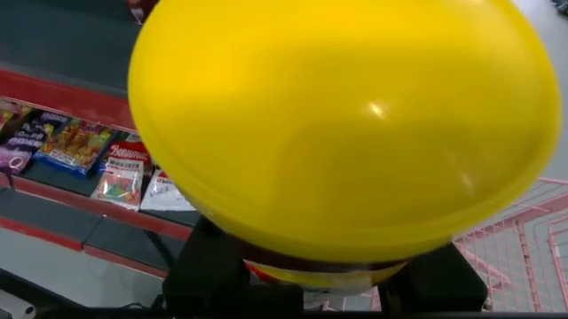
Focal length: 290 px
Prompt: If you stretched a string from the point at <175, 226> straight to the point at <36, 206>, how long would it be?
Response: The distance is about 31.6 inches.

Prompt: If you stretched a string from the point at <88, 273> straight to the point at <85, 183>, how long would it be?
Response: The distance is about 20.5 inches.

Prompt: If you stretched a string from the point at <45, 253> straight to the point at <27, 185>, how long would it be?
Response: The distance is about 19.7 inches.

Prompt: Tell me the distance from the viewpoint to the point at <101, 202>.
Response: It's roughly 27.8 inches from the lens.

